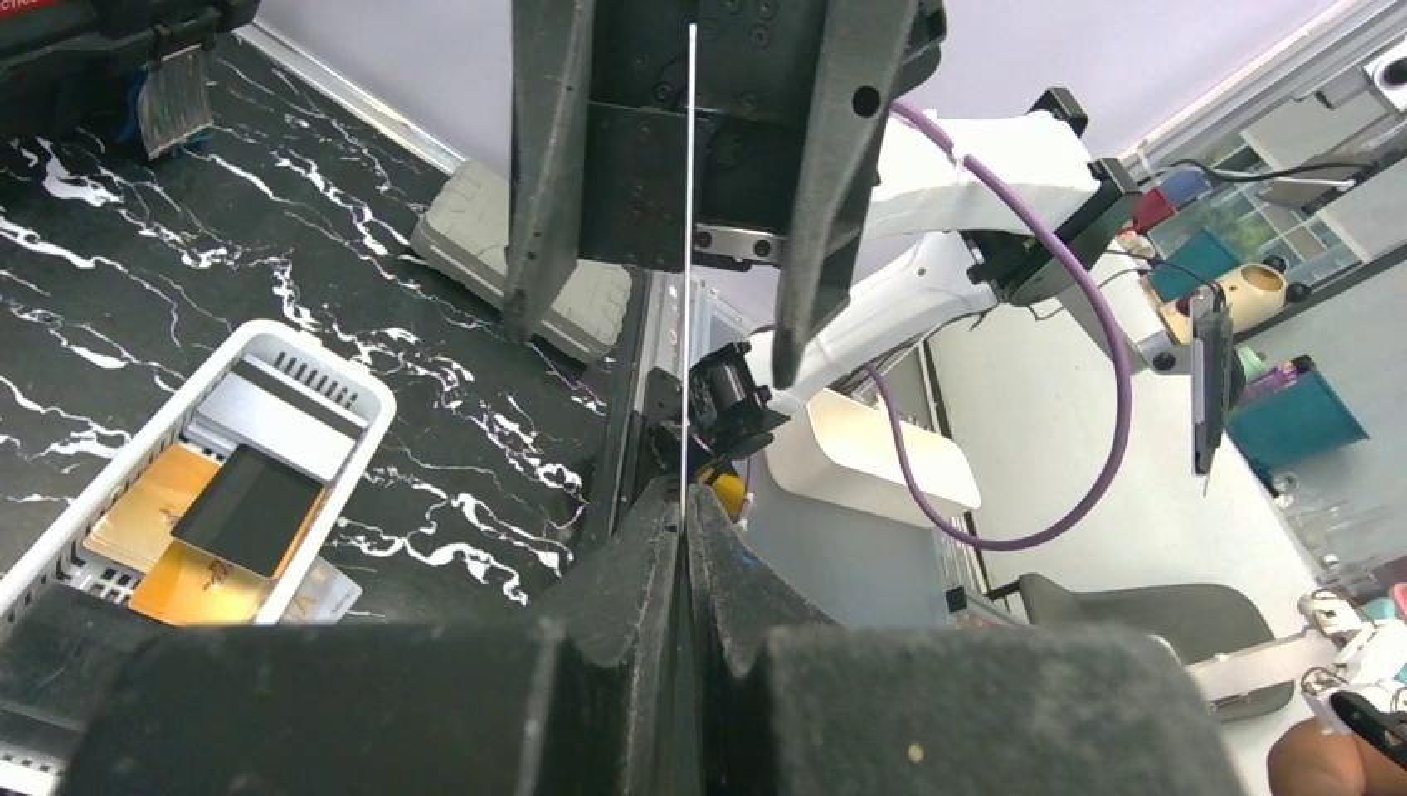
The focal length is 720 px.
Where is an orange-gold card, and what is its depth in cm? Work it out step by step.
Position in the image: (130, 538)
Opposite edges: (113, 558), (197, 453)
Size in pixels = sqrt((197 - 113)^2 + (558 - 453)^2) = 134 px
Real size: about 6.9 cm
Depth = focal length * real size / size in pixels = 720 * 6.9 / 134 = 37.1 cm
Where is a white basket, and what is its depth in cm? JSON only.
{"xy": [55, 563], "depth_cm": 33.8}
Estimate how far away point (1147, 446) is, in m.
2.441
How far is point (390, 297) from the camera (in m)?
0.584
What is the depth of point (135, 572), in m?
0.369
